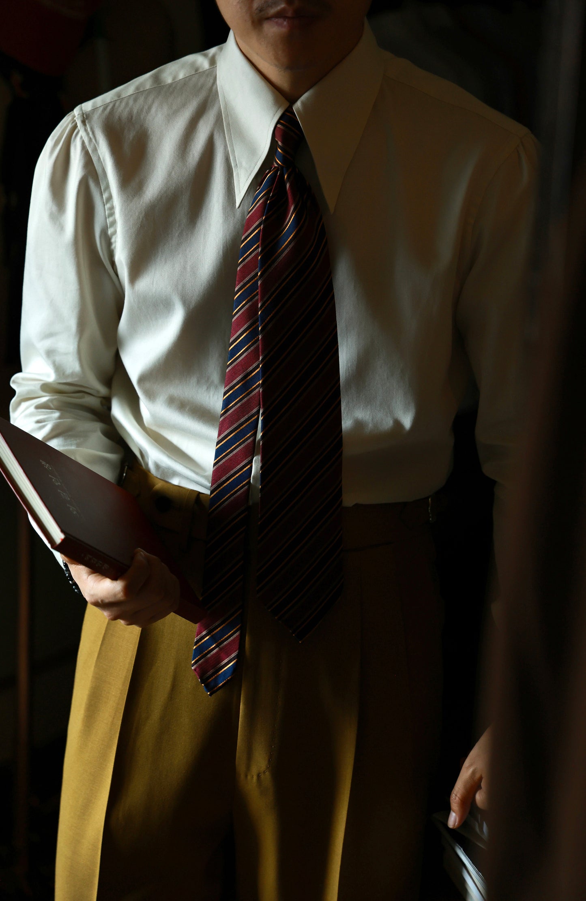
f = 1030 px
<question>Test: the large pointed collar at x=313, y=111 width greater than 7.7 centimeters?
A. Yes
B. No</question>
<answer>A</answer>
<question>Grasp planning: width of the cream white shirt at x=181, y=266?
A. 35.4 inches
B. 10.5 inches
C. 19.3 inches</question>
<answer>C</answer>
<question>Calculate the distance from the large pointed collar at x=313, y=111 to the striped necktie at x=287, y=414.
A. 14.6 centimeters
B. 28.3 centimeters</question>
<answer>B</answer>
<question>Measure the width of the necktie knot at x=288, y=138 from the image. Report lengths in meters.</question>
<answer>0.025 meters.</answer>
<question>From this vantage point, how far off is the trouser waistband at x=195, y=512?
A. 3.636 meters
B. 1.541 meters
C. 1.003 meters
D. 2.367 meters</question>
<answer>C</answer>
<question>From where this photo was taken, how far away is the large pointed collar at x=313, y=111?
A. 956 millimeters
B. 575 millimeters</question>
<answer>A</answer>
